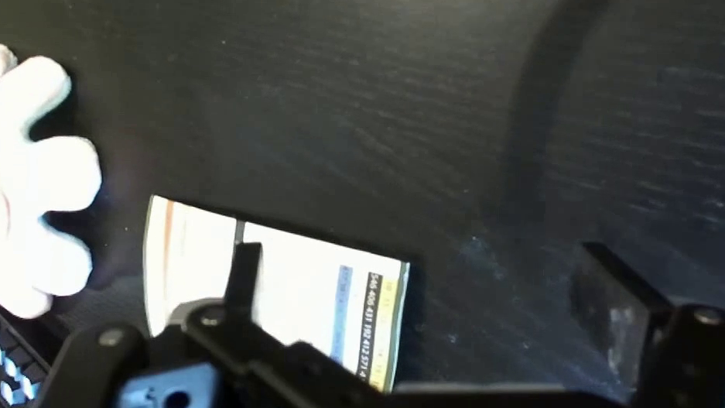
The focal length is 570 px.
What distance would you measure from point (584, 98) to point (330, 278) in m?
0.111

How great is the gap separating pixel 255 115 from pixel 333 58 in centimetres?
4.7

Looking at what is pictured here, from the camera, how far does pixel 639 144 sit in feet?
0.558

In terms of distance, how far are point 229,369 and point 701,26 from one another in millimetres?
147

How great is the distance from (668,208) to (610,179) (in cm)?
1.7

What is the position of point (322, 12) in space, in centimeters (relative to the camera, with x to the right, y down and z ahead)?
(-1.6, -7.3, 21.7)

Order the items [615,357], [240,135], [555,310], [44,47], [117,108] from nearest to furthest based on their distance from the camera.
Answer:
[615,357], [555,310], [240,135], [117,108], [44,47]

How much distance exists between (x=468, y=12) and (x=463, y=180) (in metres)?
0.055

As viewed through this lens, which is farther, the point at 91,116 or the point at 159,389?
the point at 91,116

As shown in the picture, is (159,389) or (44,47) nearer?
(159,389)

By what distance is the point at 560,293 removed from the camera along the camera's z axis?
0.621ft

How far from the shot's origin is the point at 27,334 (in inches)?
14.10

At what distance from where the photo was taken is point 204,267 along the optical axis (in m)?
0.263

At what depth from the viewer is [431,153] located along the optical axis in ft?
0.669

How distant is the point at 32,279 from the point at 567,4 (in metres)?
0.308

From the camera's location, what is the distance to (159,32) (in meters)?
0.266

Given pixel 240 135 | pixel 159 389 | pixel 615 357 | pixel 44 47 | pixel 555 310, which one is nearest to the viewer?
pixel 159 389

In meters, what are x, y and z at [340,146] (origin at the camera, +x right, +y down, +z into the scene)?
(-0.009, -0.022, 0.223)

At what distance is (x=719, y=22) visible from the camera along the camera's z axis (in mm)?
155

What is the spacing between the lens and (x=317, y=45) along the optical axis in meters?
0.220

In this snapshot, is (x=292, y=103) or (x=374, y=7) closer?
(x=374, y=7)

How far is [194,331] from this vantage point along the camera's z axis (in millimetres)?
109

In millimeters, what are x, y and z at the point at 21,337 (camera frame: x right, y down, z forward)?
(-224, 87, 354)
